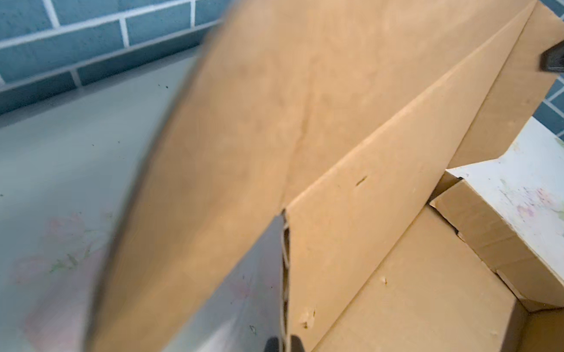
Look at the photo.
- In this image, is the point at (206,37) over 0.9 m away from the camera?
- No
- How far does the camera sit from the point at (130,26)?
- Roughly 0.335 m.
- The point at (115,61) or the point at (370,349): which one is farther away from the camera?
- That would be the point at (115,61).
- how far away is the point at (41,93) from the camera in this shot
- It's 0.316 m away.
